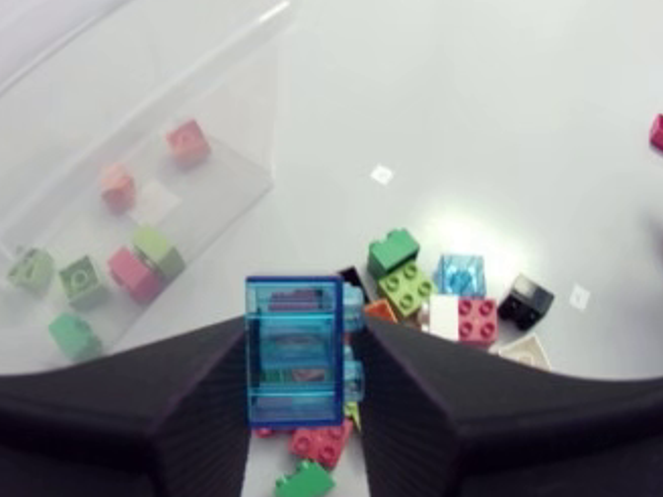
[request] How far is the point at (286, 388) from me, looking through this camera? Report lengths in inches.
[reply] 3.9 in, roughly.
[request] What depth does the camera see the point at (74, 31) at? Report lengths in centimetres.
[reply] Its depth is about 28.3 cm.
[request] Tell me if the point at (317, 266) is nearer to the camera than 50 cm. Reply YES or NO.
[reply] YES
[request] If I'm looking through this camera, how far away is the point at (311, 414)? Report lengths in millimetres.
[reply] Looks like 99 mm.
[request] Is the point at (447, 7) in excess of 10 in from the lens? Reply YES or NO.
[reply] YES
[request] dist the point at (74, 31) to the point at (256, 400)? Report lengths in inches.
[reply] That's roughly 12.8 in.
